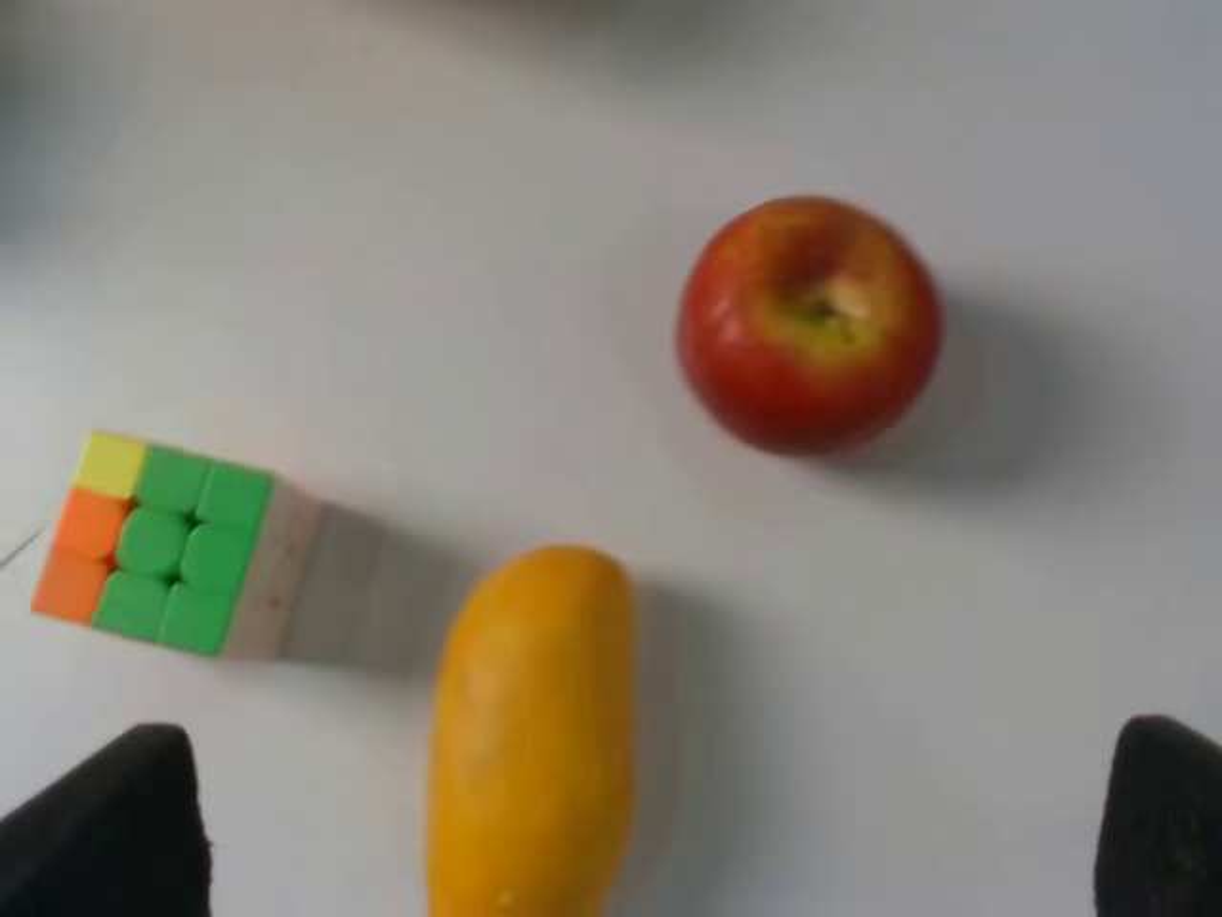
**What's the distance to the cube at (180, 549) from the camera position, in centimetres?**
34.5cm.

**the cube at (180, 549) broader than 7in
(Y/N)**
N.

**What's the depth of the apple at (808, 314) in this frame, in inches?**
14.2in.

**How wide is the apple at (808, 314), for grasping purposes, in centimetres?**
8.2cm.

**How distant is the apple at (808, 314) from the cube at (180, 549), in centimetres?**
20.2cm.

